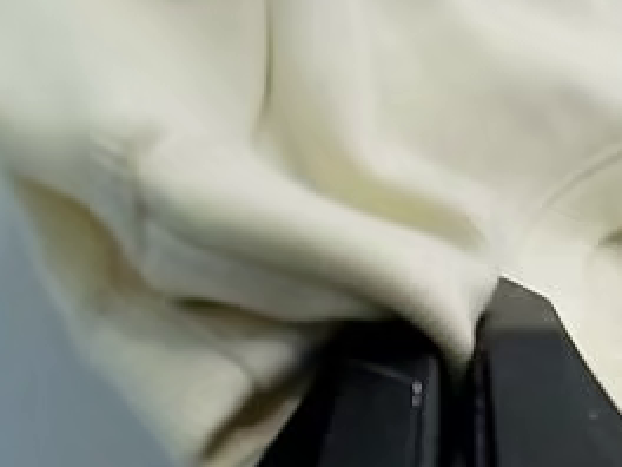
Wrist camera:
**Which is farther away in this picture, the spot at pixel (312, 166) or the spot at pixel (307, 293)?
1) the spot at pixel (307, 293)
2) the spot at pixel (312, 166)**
2

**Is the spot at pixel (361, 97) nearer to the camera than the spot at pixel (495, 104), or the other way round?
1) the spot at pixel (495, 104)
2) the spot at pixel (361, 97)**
2

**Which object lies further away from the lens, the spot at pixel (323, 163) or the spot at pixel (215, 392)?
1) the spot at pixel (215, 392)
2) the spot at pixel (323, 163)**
2

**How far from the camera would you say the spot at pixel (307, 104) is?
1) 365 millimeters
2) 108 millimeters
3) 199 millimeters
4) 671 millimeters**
2

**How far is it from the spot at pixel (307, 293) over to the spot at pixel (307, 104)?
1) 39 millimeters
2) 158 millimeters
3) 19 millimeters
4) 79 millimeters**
1

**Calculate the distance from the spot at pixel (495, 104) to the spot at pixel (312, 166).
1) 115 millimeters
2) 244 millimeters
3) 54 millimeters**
3

